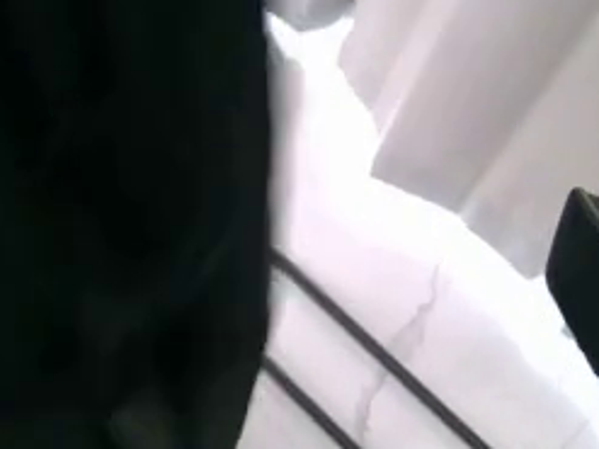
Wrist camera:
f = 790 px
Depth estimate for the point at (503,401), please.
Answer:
Around 1.23 m.
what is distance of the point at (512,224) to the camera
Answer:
About 1.19 m from the camera.
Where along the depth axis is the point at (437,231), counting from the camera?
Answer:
Somewhere near 1.31 m.
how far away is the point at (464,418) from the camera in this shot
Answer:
The camera is 1.20 m from the point at (464,418).
